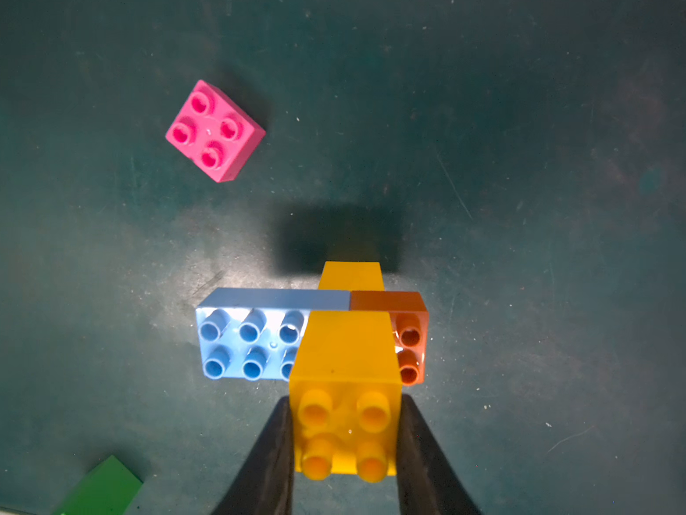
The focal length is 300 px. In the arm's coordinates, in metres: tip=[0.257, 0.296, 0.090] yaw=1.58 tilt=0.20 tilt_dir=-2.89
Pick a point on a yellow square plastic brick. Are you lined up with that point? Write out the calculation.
Yellow square plastic brick: pixel (347, 426)
Where the gripper would land: (338, 415)
Offset right in the image ≈ 0.003 m
Offset up in the image ≈ 0.010 m (measured parallel to the ground, though from here the point appears below the landing spot)
Image right, in the arm's axes = (cos(yaw), sin(yaw)) = (cos(1.58), sin(1.58)) = (-0.009, 1.000)
Image up, in the arm's axes = (-sin(yaw), cos(yaw)) = (-1.000, -0.009)
Move = offset right × image right + offset up × image up = 0.003 × (-0.009, 1.000) + 0.010 × (-1.000, -0.009) = (-0.010, 0.003) m
Goal = tip + move = (0.257, 0.296) + (-0.010, 0.003) = (0.247, 0.299) m
Length of the move = √((-0.010)² + 0.003²) = 0.010 m
Lined up (within 0.02 m)? 0.010 < 0.02, so yes
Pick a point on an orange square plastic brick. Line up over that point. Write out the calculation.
Orange square plastic brick: pixel (409, 339)
Where the gripper would land: (338, 415)
Offset right in the image ≈ 0.026 m
Offset up in the image ≈ 0.012 m
Image right, in the arm's axes = (cos(yaw), sin(yaw)) = (cos(1.58), sin(1.58)) = (-0.009, 1.000)
Image up, in the arm's axes = (-sin(yaw), cos(yaw)) = (-1.000, -0.009)
Move = offset right × image right + offset up × image up = 0.026 × (-0.009, 1.000) + 0.012 × (-1.000, -0.009) = (-0.012, 0.026) m
Goal = tip + move = (0.257, 0.296) + (-0.012, 0.026) = (0.245, 0.322) m
Length of the move = √((-0.012)² + 0.026²) = 0.029 m
Lined up before moving (within 0.02 m)? 0.029 ≥ 0.02, so no
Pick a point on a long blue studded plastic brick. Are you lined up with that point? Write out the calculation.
Long blue studded plastic brick: pixel (247, 343)
Where the gripper would land: (338, 415)
Offset right in the image ≈ -0.037 m
Offset up in the image ≈ 0.009 m
Image right, in the arm's axes = (cos(yaw), sin(yaw)) = (cos(1.58), sin(1.58)) = (-0.009, 1.000)
Image up, in the arm's axes = (-sin(yaw), cos(yaw)) = (-1.000, -0.009)
Move = offset right × image right + offset up × image up = -0.037 × (-0.009, 1.000) + 0.009 × (-1.000, -0.009) = (-0.009, -0.037) m
Goal = tip + move = (0.257, 0.296) + (-0.009, -0.037) = (0.248, 0.259) m
Length of the move = √((-0.009)² + (-0.037)²) = 0.038 m
Lined up (within 0.02 m)? 0.038 ≥ 0.02, so no
